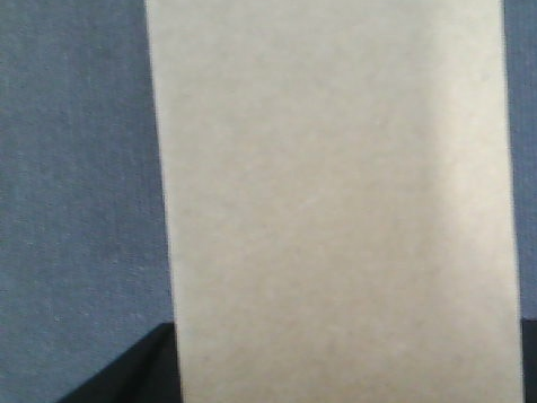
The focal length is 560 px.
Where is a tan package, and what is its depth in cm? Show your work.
Location: (332, 95)
Edge pixels: (169, 234), (511, 213)
Size in pixels = sqrt((511 - 169)^2 + (234 - 213)^2) = 343 px
Actual size ≈ 4.9 cm
Distance from the camera = focal length * actual size / size in pixels = 560 * 4.9 / 343 = 8.0 cm
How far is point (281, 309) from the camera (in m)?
0.079
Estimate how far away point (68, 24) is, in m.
0.225
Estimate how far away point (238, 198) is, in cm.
8.0
